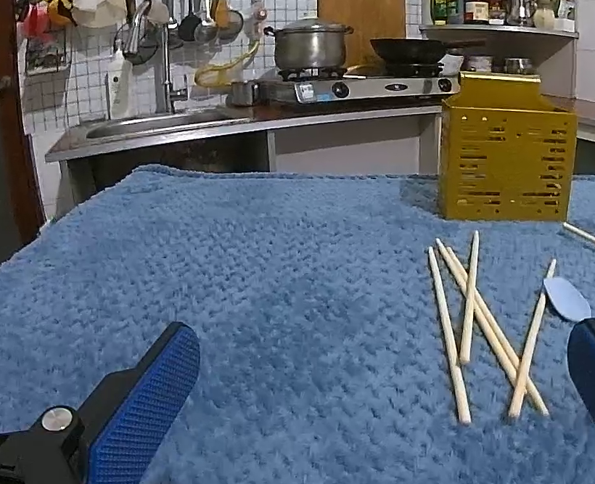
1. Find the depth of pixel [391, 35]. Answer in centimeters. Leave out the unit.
181.6
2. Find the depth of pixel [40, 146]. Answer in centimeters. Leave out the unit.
147.6
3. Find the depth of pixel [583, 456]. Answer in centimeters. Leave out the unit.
17.7
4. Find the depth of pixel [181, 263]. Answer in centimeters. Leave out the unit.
42.3
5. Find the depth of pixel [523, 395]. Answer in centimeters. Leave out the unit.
23.1
